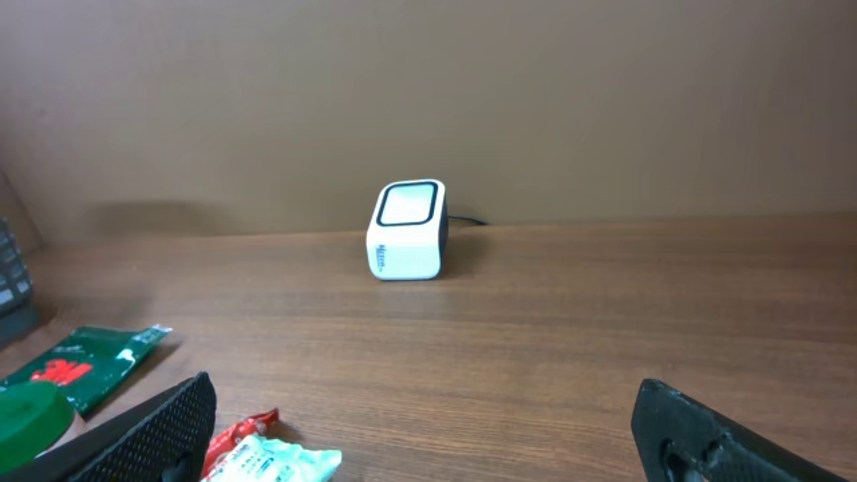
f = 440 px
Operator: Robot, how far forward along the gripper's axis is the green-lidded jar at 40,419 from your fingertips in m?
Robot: 0.131m
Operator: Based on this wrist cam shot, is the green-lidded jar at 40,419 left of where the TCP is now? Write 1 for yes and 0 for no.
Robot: 1
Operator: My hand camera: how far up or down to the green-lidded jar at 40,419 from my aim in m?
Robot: Down: 0.150m
